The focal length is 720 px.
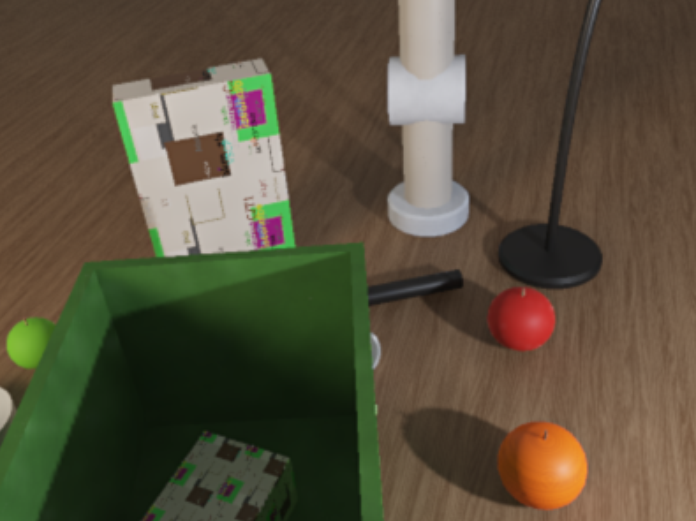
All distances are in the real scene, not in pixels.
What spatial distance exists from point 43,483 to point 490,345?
51.2 centimetres

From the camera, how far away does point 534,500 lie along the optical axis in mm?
646

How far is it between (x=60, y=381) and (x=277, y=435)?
0.863 feet

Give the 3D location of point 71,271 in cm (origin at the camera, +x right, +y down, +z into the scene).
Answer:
(-39.9, 1.7, 103.2)

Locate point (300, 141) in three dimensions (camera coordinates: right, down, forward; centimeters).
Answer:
(-8.6, -21.5, 130.3)

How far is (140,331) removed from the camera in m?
0.70

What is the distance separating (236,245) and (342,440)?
319mm

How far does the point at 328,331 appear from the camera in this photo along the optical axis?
0.71 m

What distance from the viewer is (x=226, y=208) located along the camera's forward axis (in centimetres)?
91.4

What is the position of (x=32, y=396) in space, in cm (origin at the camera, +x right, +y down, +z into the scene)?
(-23.4, 10.1, 53.1)

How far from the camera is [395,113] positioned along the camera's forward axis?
941 mm

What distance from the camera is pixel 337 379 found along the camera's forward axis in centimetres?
74.7

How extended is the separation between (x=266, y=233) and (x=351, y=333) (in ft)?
0.94

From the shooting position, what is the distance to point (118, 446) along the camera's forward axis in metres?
0.69

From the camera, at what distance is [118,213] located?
1.15 metres

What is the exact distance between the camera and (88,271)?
653 millimetres
